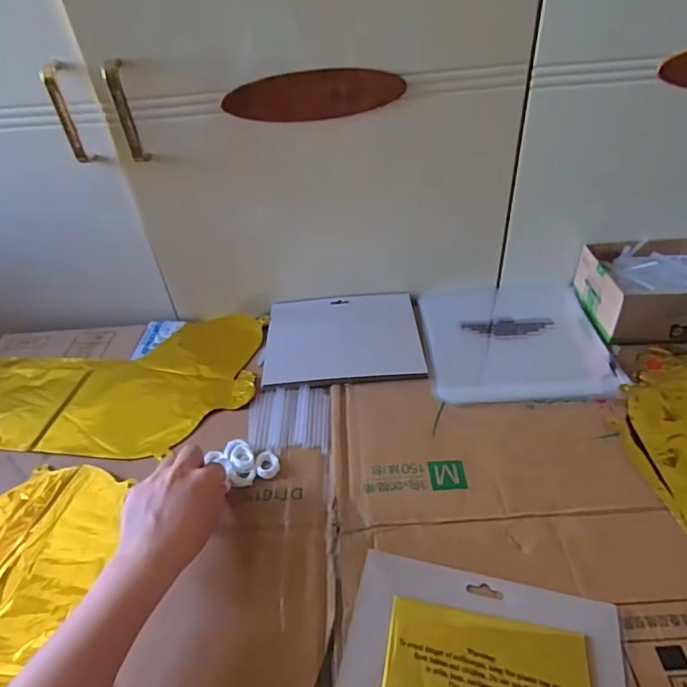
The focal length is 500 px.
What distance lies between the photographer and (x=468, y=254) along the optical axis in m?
0.709

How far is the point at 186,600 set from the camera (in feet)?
1.331

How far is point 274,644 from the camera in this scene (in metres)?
0.382

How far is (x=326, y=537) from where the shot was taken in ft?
1.449

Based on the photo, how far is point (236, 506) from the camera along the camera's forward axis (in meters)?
0.469

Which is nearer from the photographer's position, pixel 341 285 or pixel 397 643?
pixel 397 643

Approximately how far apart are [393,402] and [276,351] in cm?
17.0

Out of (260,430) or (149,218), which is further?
(149,218)

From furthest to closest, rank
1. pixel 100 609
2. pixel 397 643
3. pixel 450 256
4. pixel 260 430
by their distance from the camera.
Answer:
pixel 450 256 → pixel 260 430 → pixel 397 643 → pixel 100 609

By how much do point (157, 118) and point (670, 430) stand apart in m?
0.634

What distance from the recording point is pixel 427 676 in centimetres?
35.2

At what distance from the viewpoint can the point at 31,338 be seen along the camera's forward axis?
27.57 inches

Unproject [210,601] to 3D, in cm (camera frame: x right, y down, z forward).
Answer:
(-10.8, 20.9, 40.6)

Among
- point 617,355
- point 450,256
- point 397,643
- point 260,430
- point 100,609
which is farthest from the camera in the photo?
point 450,256

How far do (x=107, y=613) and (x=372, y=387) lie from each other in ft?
1.108

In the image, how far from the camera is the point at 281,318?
682 mm

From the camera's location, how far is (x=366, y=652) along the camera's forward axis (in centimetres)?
36.9

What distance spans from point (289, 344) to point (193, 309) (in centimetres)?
16.5

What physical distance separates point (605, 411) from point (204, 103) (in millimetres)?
569

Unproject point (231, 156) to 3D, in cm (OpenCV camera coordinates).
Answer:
(-13.9, -23.2, 62.2)

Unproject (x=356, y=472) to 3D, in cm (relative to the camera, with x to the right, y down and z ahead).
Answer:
(1.3, 12.6, 49.1)

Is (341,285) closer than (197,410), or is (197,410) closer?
(197,410)

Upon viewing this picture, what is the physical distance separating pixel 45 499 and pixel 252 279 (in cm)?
36.2
